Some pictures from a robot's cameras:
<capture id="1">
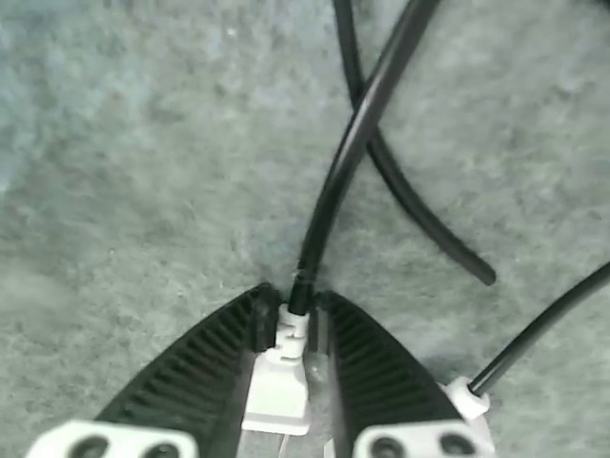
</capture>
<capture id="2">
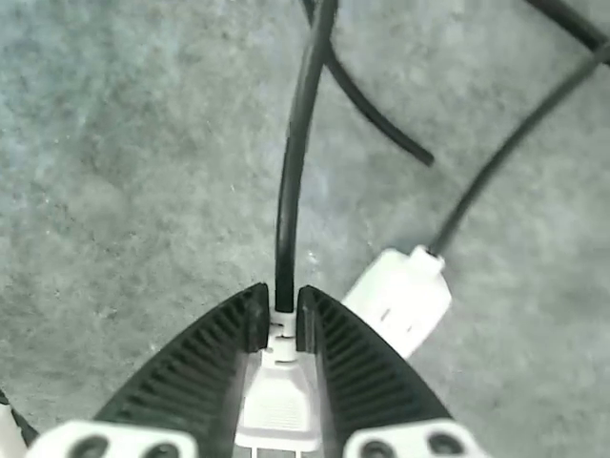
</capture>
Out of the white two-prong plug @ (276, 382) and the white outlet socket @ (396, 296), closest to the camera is the white two-prong plug.
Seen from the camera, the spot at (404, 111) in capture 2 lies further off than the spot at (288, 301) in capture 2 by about 2.3 centimeters.
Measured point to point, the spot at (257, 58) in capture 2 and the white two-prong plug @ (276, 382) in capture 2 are 10.1 centimeters apart.
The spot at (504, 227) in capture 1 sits 10.6 centimeters from the camera.
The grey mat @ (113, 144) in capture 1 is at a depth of 9.7 centimeters.
